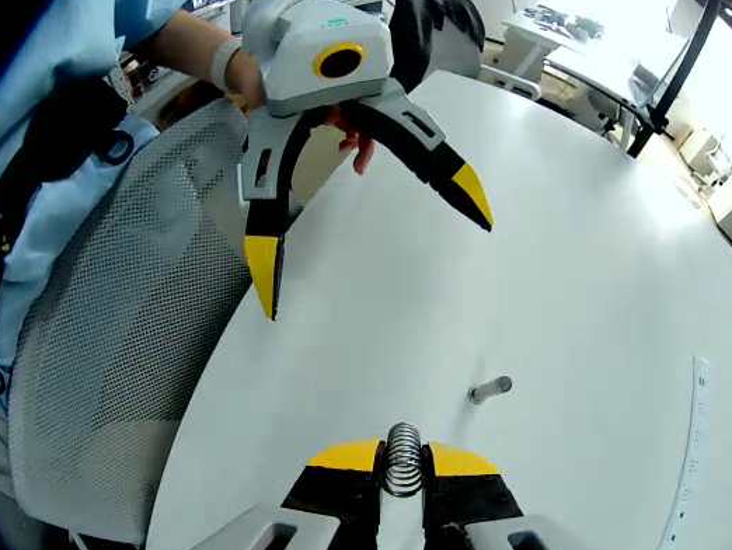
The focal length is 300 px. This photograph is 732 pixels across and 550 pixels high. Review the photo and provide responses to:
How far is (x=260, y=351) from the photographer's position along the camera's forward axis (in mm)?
243

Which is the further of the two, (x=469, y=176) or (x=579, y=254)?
(x=579, y=254)

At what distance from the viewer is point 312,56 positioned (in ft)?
0.40

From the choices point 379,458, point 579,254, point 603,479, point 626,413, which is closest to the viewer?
point 379,458

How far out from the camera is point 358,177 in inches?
13.46

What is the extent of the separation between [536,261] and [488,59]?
343.8 cm

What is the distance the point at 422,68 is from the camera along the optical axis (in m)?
0.82

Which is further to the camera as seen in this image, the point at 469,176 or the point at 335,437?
the point at 335,437

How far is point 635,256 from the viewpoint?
0.960 ft

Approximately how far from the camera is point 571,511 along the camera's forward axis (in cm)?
15.7

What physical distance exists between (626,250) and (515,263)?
20.5cm

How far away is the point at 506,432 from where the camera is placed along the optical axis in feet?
0.67

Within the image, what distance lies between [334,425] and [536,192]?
0.36 m

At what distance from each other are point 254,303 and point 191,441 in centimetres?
14.4

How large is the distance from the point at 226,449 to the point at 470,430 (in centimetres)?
20.7

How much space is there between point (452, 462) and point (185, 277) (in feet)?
0.92

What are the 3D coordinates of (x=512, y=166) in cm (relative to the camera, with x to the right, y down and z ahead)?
(20.1, -15.8, 36.3)

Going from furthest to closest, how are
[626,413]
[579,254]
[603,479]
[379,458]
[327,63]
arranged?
1. [579,254]
2. [626,413]
3. [603,479]
4. [327,63]
5. [379,458]

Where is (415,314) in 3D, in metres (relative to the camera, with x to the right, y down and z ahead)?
(0.044, 0.035, 0.257)

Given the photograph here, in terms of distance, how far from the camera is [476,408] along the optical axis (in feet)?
0.71

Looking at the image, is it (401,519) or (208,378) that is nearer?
(401,519)

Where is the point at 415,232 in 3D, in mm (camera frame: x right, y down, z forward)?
(51, -44, 302)

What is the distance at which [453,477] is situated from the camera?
0.226 feet
